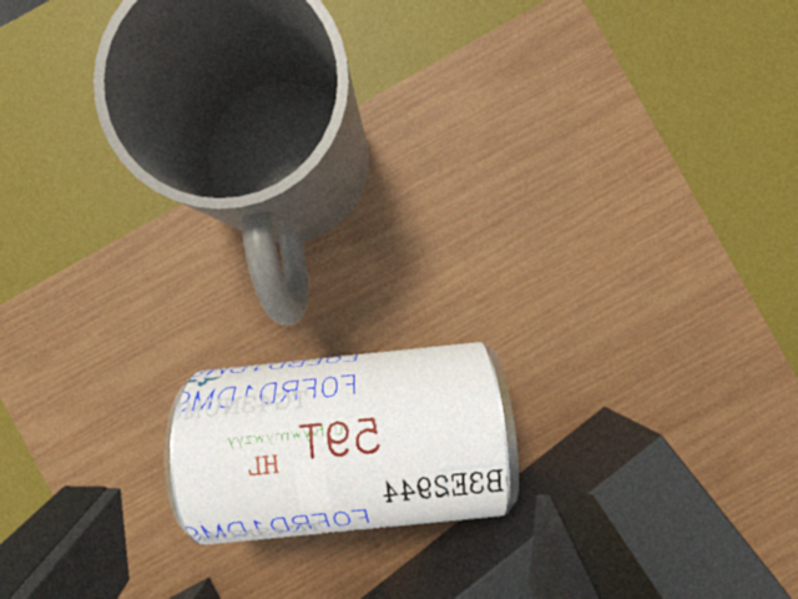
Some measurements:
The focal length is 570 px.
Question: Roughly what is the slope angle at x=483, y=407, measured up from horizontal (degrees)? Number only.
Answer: 25

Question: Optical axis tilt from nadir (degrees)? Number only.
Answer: 1

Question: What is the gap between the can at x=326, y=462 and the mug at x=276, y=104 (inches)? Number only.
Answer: 0.6

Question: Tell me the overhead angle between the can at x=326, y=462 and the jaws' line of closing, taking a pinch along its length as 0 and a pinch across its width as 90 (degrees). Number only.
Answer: 7

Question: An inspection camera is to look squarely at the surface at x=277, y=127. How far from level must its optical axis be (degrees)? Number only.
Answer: 90

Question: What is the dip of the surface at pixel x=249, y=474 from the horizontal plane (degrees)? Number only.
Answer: 3

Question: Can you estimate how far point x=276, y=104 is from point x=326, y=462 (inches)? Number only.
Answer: 6.3

